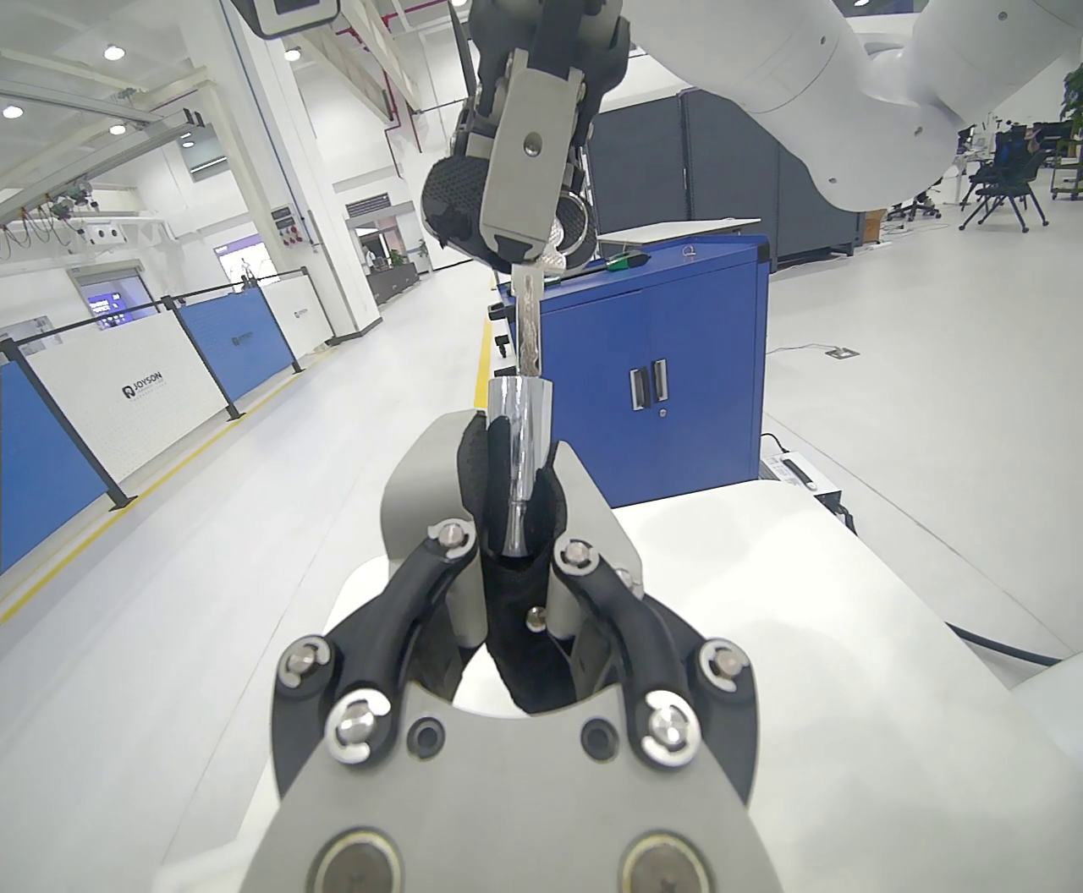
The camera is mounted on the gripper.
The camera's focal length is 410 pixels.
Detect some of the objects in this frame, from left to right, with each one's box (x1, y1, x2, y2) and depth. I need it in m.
- white barrier panel: [29, 313, 225, 481]; 2.807 m
- blue barrier panel: [178, 288, 293, 401]; 4.002 m
- white barrier panel: [261, 275, 333, 359]; 5.042 m
- blue metal cabinet: [542, 236, 770, 507]; 1.014 m
- dark gray partition: [589, 96, 688, 233]; 3.535 m
- white table: [617, 481, 1083, 893]; 0.245 m
- dark gray partition: [682, 90, 779, 250]; 3.479 m
- dark gray partition: [778, 145, 863, 258]; 3.752 m

